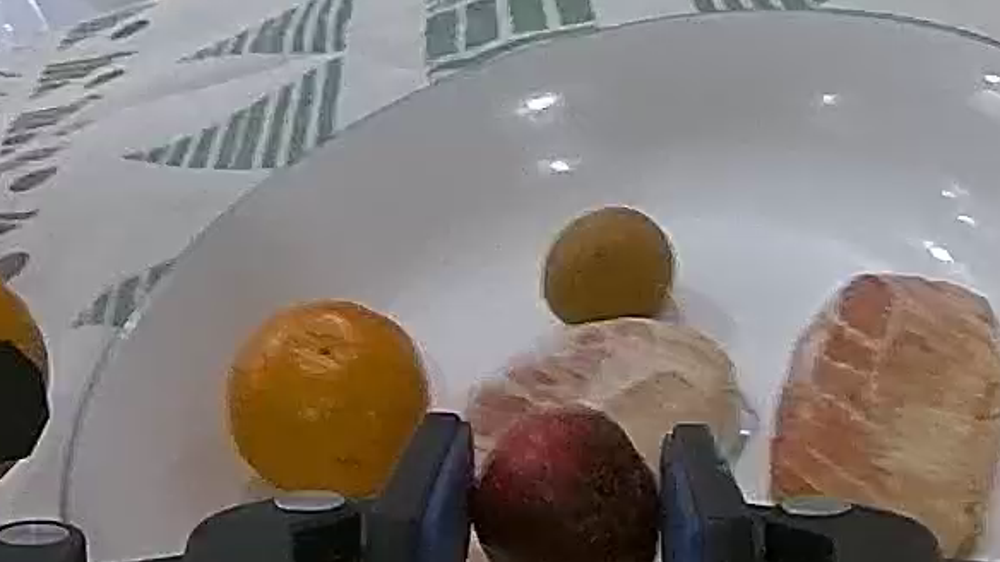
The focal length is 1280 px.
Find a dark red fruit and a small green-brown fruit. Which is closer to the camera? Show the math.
Dark red fruit: pixel (564, 506), depth ≈ 11.8 cm
Small green-brown fruit: pixel (610, 266), depth ≈ 25.3 cm
Depths: 11.8 < 25.3
Answer: dark red fruit
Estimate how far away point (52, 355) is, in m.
0.31
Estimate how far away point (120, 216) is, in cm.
36.5
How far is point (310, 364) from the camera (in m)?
0.23
